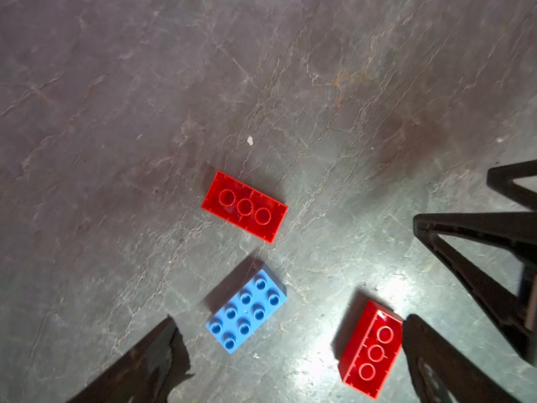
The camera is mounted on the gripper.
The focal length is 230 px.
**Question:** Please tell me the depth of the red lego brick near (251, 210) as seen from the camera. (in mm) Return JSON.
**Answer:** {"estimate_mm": 185}

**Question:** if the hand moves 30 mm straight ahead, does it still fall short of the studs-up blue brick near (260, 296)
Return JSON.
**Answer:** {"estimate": true}

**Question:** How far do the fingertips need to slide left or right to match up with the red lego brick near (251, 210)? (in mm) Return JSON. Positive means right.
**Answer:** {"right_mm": -32}

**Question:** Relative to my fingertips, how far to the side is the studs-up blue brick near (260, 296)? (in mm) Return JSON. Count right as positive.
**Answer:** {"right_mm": -25}

